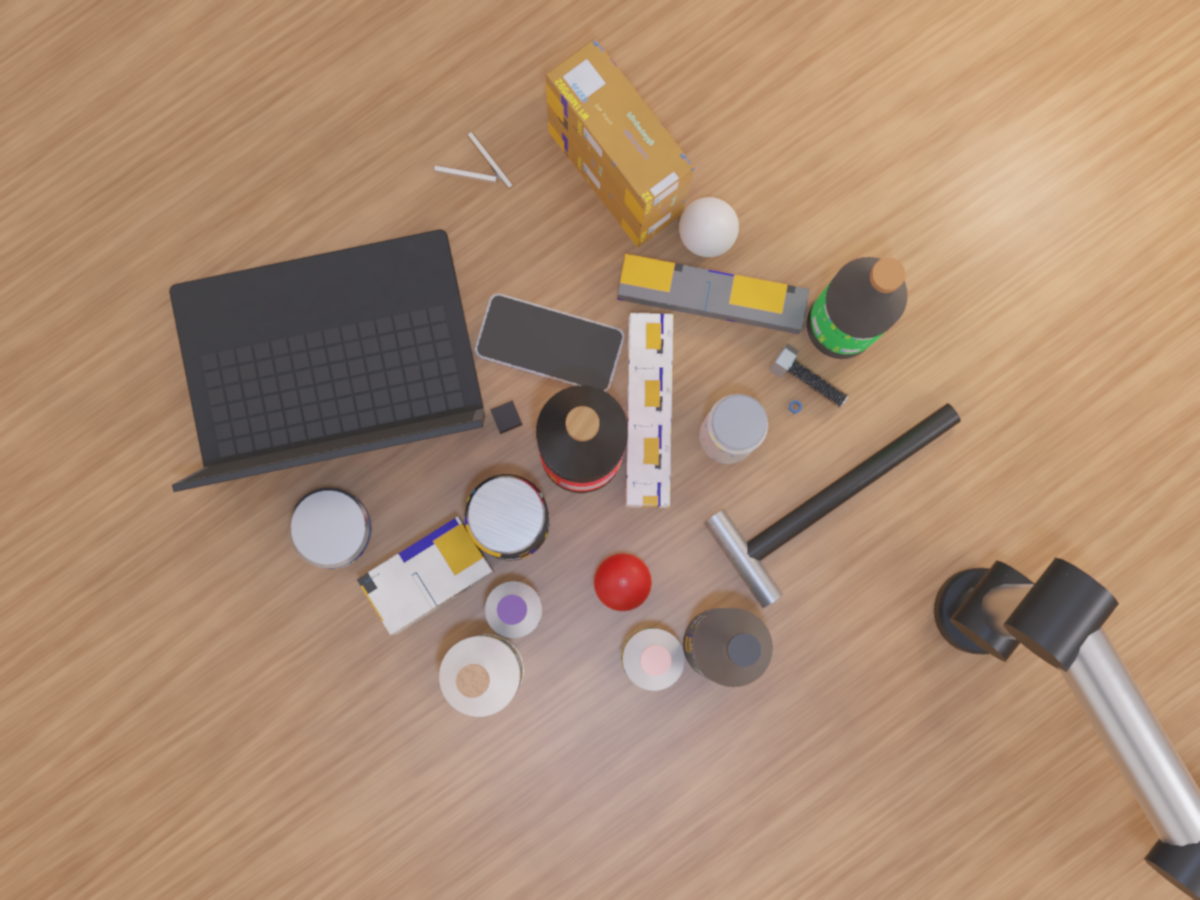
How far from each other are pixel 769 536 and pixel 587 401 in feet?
1.09

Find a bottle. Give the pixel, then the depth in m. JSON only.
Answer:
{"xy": [728, 646], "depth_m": 1.658}

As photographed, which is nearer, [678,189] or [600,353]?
[678,189]

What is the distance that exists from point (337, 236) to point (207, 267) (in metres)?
0.14

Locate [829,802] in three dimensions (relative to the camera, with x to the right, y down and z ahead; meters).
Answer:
(0.242, 0.372, 1.945)

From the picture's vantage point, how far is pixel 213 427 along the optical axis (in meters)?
1.96

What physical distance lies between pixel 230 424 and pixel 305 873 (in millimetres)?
479

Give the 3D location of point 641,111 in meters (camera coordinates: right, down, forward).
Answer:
(0.040, -0.328, 1.786)

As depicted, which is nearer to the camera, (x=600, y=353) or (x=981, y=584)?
(x=981, y=584)

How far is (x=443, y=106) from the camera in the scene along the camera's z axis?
200.4 centimetres

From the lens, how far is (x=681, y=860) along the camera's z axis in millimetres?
1938

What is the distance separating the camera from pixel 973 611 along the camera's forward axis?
182.5 centimetres

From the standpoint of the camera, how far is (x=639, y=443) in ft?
6.35

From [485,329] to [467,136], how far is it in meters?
0.21

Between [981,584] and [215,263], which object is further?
[215,263]

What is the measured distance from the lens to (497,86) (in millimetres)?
2007

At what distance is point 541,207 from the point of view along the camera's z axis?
6.549ft

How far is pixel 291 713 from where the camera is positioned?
6.382 feet
